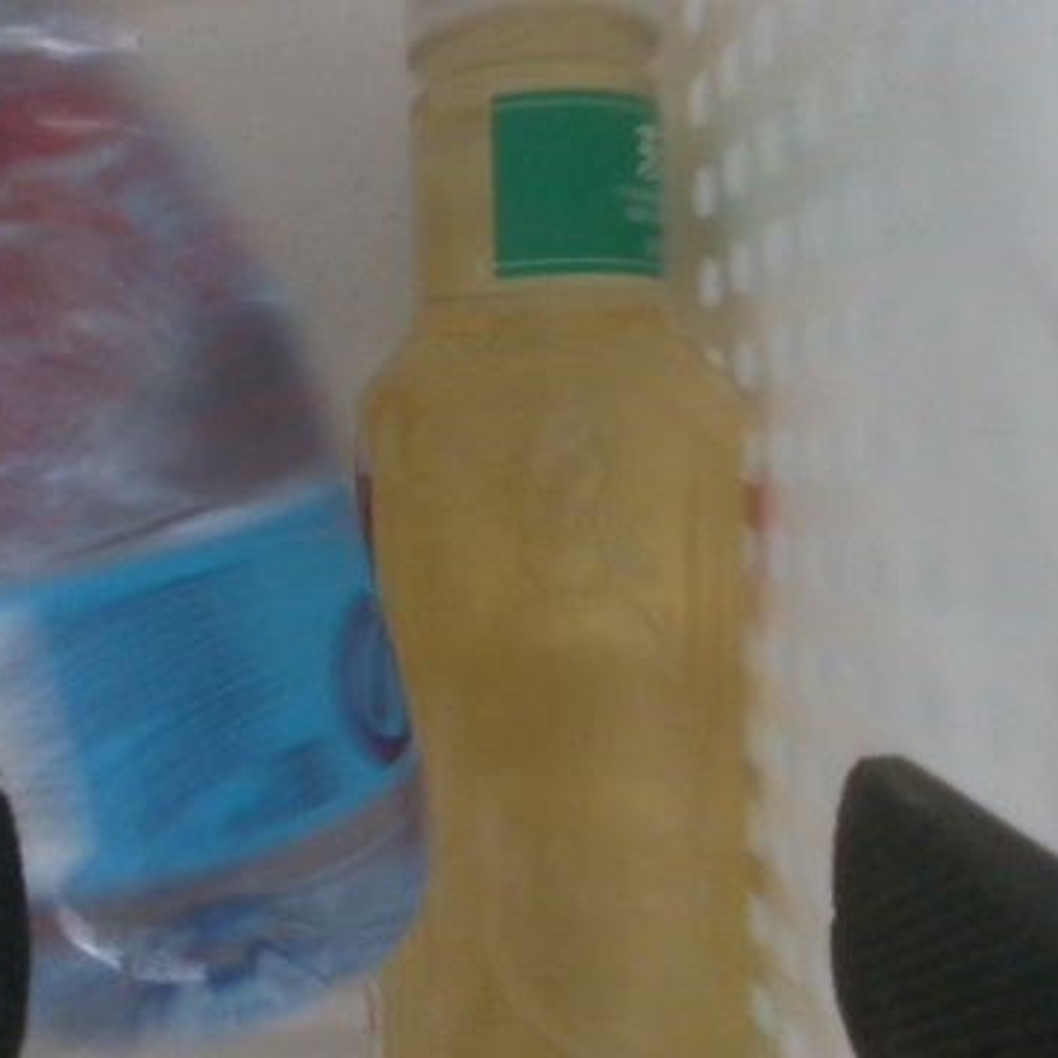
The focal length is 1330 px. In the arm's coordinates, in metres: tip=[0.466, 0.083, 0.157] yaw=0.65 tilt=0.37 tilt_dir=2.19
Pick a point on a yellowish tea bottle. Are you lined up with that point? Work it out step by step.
Yellowish tea bottle: at (559, 589)
Spot straight below the gripper: (418, 733)
Gap right in the image ≈ 0.023 m
Gap up in the image ≈ 0.017 m
Image right, in the arm's axes = (cos(yaw), sin(yaw)) = (cos(0.65), sin(0.65)) = (0.796, 0.605)
Image up, in the arm's axes = (-sin(yaw), cos(yaw)) = (-0.605, 0.796)
Move = gap right · image right + gap up · image up = 0.023 · (0.796, 0.605) + 0.017 · (-0.605, 0.796) = (0.008, 0.027) m
New position = tip + move = (0.466, 0.083) + (0.008, 0.027) = (0.474, 0.110) m
Length of the move = √(0.008² + 0.027²) = 0.028 m
Lined up (within 0.02 m)? 0.028 ≥ 0.02, so no
